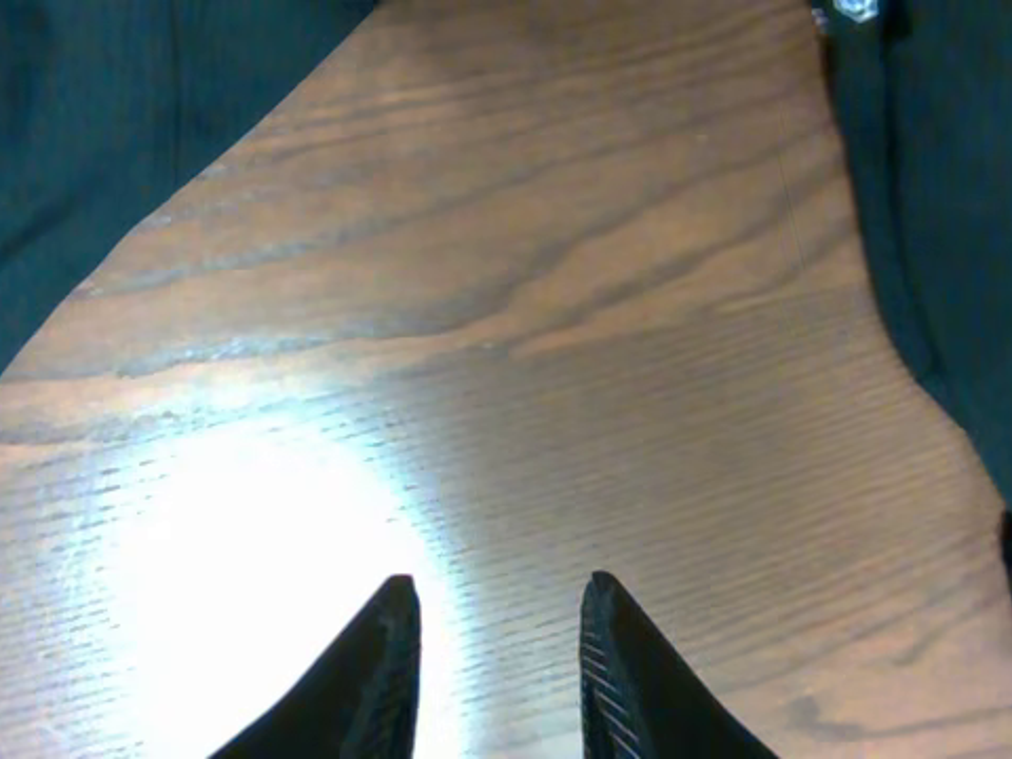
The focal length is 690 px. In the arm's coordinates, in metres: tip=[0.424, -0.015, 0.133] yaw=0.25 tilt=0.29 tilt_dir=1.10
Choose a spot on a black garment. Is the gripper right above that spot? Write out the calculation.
Black garment: at (1006, 98)
Spot straight below the gripper: (420, 392)
Gap right in the picture ≈ 0.191 m
Gap up in the picture ≈ 0.099 m
Picture right, in the arm's axes = (cos(yaw), sin(yaw)) = (cos(0.25), sin(0.25)) = (0.969, 0.247)
Picture up, in the arm's axes = (-sin(yaw), cos(yaw)) = (-0.247, 0.969)
Move = gap right * picture right + gap up * picture up = 0.191 * (0.969, 0.247) + 0.099 * (-0.247, 0.969) = (0.161, 0.143) m
Goal = tip + move = (0.424, -0.015) + (0.161, 0.143) = (0.585, 0.128) m
Distance to move = sqrt(0.161^2 + 0.143^2) = 0.215 m
Lined up (within 0.02 m)? 0.215 >= 0.02, so no
